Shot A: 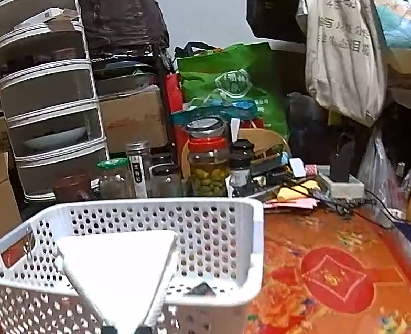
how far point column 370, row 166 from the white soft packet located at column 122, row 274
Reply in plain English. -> I'd say 0.900 meters.
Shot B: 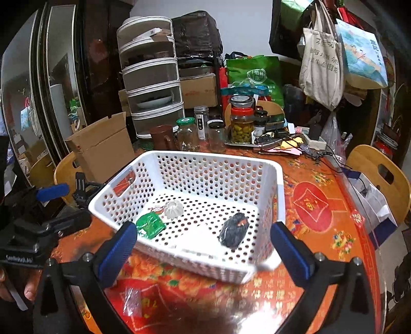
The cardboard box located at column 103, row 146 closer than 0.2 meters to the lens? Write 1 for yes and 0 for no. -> 0
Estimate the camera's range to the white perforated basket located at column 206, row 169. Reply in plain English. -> I'd estimate 0.345 meters.
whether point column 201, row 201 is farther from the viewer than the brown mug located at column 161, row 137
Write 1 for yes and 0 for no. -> 0
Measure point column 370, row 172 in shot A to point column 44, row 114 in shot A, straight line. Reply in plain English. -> Approximately 0.867 meters.
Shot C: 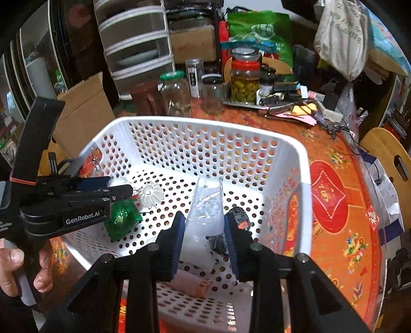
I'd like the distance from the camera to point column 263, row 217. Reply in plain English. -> About 0.229 meters.
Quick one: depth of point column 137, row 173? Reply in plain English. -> It's about 0.309 meters away.
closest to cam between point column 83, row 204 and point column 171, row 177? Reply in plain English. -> Closer: point column 83, row 204
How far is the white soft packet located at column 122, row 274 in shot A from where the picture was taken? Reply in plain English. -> Somewhere near 0.142 meters.
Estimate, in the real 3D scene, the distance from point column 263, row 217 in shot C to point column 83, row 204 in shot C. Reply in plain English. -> I get 0.235 meters.
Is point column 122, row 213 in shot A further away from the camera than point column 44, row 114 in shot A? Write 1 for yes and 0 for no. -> 0
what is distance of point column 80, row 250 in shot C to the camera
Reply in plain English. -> About 0.111 meters from the camera.
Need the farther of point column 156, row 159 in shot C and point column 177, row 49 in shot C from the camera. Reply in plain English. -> Point column 177, row 49 in shot C is further.
